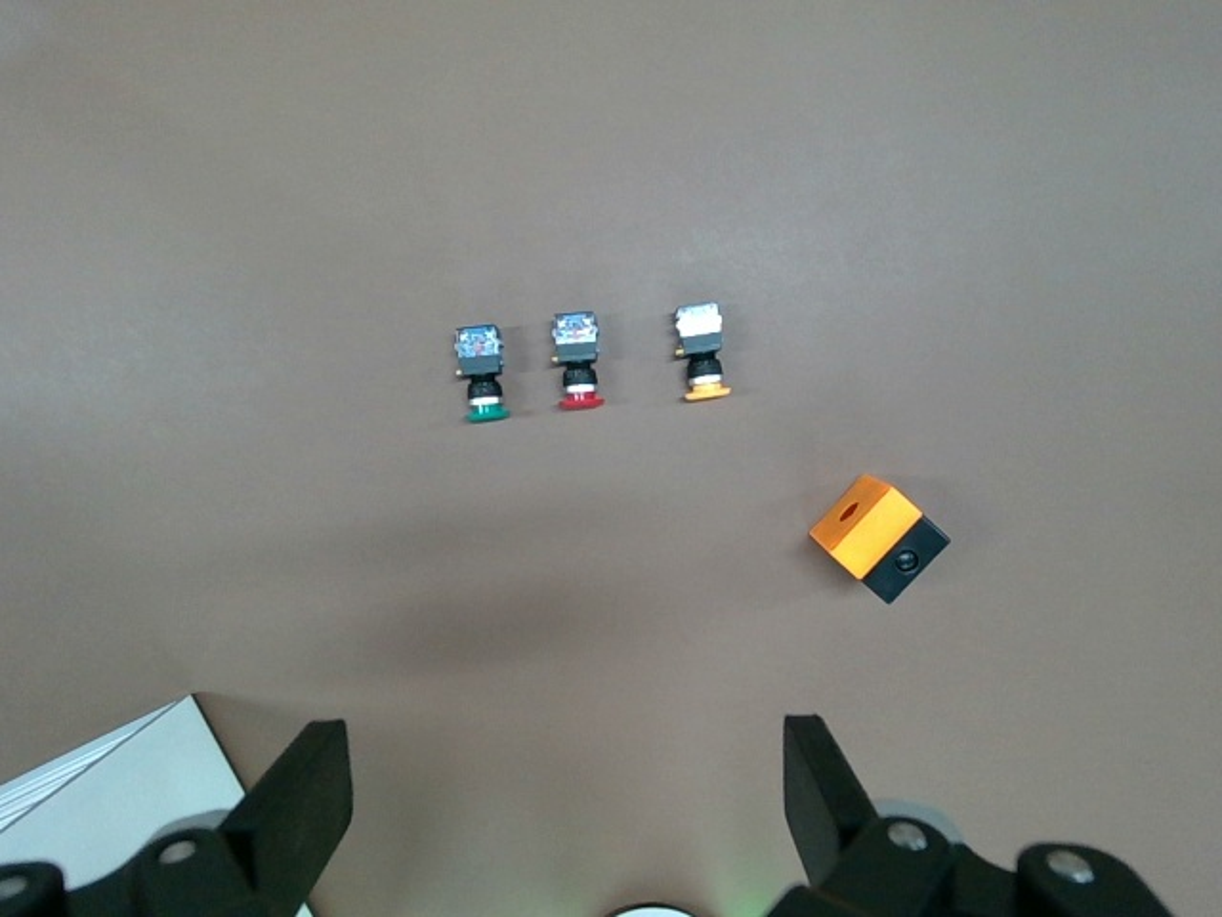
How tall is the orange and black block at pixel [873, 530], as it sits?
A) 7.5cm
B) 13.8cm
A

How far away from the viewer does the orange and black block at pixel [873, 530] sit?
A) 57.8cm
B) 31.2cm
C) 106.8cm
A

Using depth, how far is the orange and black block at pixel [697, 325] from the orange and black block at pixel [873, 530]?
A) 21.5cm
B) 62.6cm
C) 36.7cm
A

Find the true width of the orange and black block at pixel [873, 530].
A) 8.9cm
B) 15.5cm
A

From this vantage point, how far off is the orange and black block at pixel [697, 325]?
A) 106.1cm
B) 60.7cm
B

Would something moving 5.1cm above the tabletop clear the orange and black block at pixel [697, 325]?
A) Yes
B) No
A

